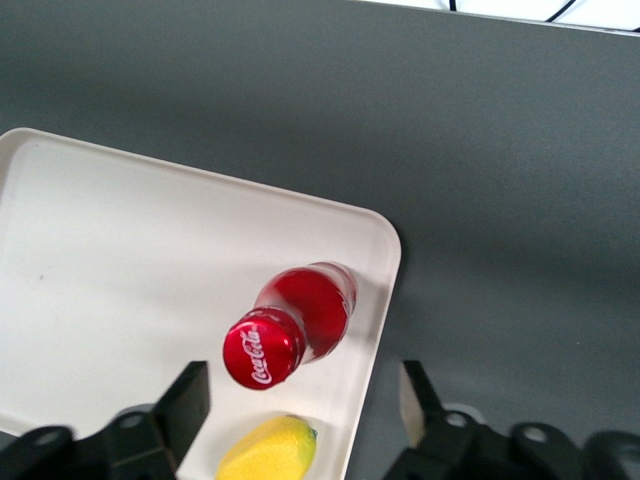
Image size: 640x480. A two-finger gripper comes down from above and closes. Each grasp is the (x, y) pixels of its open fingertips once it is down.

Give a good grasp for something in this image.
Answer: [[239, 293], [316, 378]]

